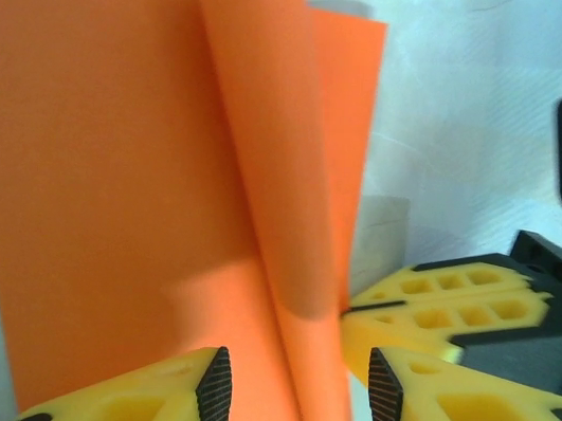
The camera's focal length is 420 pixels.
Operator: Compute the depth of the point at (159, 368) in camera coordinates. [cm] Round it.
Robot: 8 centimeters.
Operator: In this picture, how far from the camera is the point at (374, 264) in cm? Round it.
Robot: 15 centimeters.
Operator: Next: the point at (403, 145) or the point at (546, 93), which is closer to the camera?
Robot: The point at (403, 145).
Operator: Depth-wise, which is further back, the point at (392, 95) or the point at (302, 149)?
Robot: The point at (392, 95).
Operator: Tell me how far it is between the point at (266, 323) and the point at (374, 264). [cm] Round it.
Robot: 5 centimeters.
